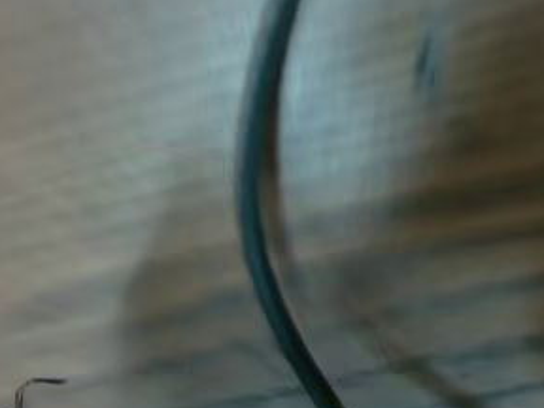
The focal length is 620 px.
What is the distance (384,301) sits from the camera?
10.7 cm

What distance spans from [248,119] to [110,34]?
0.090 ft

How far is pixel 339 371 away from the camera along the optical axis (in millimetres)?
113

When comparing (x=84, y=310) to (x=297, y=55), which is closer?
(x=297, y=55)

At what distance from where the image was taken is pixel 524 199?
0.098 meters

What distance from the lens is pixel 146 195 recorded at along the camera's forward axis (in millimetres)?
112

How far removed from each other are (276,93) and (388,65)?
1.9cm

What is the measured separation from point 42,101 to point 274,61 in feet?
0.140

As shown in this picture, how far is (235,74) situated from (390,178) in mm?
31

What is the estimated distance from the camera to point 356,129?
0.333 ft

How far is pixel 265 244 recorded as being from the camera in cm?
11.0

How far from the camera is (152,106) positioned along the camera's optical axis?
108mm

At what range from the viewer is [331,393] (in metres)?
0.114

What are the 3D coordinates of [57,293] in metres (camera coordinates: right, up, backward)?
(-0.041, -0.018, -0.121)

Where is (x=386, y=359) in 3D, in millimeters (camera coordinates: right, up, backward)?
(21, -29, -110)

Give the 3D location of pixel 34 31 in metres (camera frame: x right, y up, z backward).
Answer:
(-0.041, 0.030, -0.109)

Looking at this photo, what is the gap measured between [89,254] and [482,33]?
7.9 centimetres

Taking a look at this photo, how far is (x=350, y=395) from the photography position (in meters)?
0.113

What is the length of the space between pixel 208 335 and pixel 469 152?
0.191 ft
